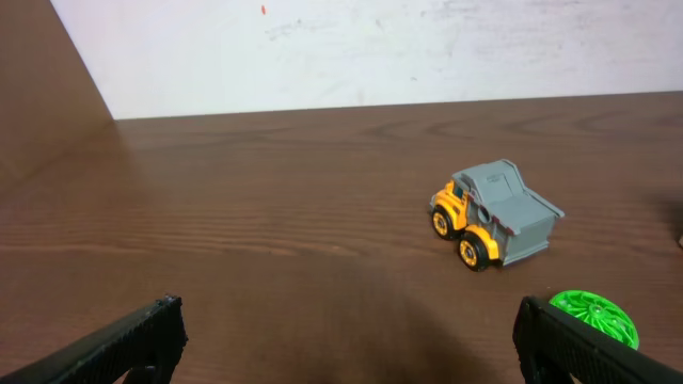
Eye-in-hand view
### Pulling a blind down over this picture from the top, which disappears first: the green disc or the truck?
The truck

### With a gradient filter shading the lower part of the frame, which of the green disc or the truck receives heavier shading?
The green disc

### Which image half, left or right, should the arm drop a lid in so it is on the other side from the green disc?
Left

